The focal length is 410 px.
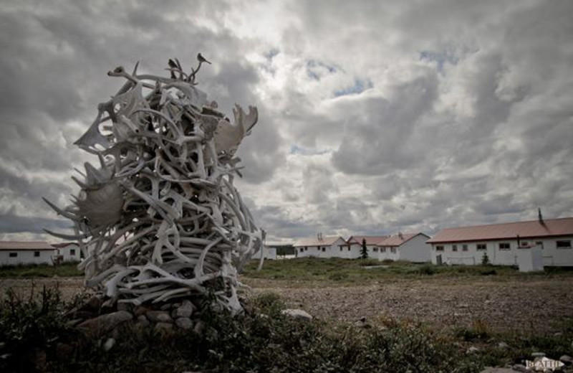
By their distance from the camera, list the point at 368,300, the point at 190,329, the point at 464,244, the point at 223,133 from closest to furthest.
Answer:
1. the point at 190,329
2. the point at 223,133
3. the point at 368,300
4. the point at 464,244

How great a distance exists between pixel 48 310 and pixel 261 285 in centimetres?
1376

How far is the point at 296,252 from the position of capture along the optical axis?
253ft

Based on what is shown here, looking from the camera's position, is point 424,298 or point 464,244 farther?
point 464,244

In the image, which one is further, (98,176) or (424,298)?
(424,298)

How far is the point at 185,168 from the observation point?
6.47 meters

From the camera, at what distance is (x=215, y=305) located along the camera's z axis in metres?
5.96

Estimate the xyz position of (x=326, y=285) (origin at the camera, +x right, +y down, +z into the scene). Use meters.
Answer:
(1.84, 4.48, 18.55)

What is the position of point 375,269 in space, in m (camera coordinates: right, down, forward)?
(7.26, 6.73, 33.22)

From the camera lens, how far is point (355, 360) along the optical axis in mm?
5121

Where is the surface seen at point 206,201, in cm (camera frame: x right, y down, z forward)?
(-130, 24, 662)

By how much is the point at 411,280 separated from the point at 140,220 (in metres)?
18.0

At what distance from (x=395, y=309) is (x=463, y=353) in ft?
14.2

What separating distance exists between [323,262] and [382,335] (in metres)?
43.6

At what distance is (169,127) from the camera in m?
6.47

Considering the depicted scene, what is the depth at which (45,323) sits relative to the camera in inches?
182

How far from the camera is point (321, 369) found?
15.2ft

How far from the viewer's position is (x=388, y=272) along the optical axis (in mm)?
28781

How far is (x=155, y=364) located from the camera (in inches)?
175

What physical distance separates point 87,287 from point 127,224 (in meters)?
1.21

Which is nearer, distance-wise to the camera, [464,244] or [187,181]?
[187,181]

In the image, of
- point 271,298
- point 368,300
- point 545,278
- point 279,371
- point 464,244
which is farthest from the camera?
point 464,244

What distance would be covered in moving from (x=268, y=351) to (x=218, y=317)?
93cm
